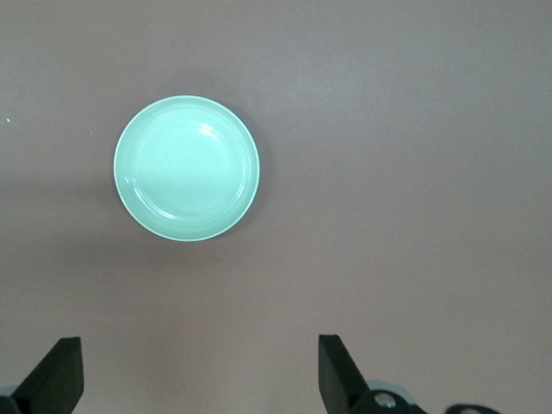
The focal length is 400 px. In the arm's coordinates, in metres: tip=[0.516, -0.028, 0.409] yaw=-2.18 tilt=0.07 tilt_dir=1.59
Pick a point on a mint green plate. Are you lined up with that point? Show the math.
Mint green plate: pixel (186, 156)
Going straight down, the gripper lands at: (231, 194)
Gap right in the image: about -0.063 m
Gap up in the image: about 0.054 m
Image right, in the arm's axes = (cos(yaw), sin(yaw)) = (cos(-2.18), sin(-2.18)) = (-0.572, -0.820)
Image up, in the arm's axes = (-sin(yaw), cos(yaw)) = (0.820, -0.572)
Move = gap right * image right + gap up * image up = -0.063 * (-0.572, -0.820) + 0.054 * (0.820, -0.572) = (0.080, 0.021) m
Goal = tip + move = (0.516, -0.028) + (0.080, 0.021) = (0.596, -0.007) m
Length of the move = sqrt(0.080^2 + 0.021^2) = 0.083 m
Lined up (within 0.02 m)? 0.083 >= 0.02, so no
